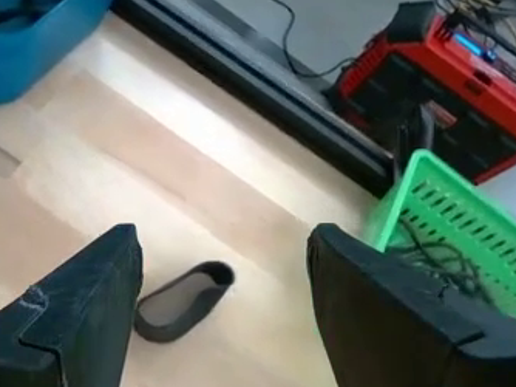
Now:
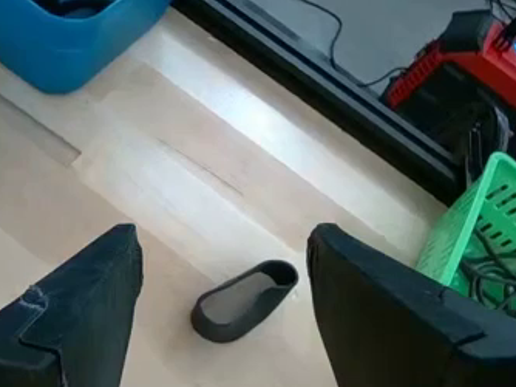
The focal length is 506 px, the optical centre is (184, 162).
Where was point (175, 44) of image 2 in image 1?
[114, 49]
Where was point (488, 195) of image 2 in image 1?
[413, 190]
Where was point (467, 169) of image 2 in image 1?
[395, 165]
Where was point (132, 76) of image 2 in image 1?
[71, 83]
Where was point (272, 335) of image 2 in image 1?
[211, 334]
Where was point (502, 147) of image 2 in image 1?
[426, 144]
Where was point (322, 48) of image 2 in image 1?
[275, 40]
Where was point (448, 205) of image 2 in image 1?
[379, 199]
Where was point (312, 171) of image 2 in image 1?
[251, 171]
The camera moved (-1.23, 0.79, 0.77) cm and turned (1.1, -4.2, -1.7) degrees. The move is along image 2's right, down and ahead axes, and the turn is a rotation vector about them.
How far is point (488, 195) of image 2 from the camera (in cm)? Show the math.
Same point in image 1: (413, 190)
Lens distortion: small
Corrected for the turn = (413, 190) rotated by (-1.1, 4.2, 1.7) degrees = (459, 209)
Parallax in x = 459 - 488 = -29 px
Pixels from centre = 459 - 184 = 275 px
Depth = (focal length * move right - pixels from centre * move ahead) / parallax = (506 * (-1.23) - 275 * 0.77) / (-29) = (-622.38 - 211.75) / (-29) = -834.13 / (-29) = 28.8 cm
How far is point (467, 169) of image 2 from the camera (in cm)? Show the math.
Same point in image 1: (395, 165)
Lens distortion: small
Corrected for the turn = (395, 165) rotated by (-1.1, 4.2, 1.7) degrees = (440, 182)
Parallax in x = 440 - 467 = -27 px
Pixels from centre = 440 - 184 = 256 px
Depth = (focal length * move right - pixels from centre * move ahead) / parallax = (506 * (-1.23) - 256 * 0.77) / (-27) = (-622.38 - 197.12) / (-27) = -819.5 / (-27) = 30.4 cm
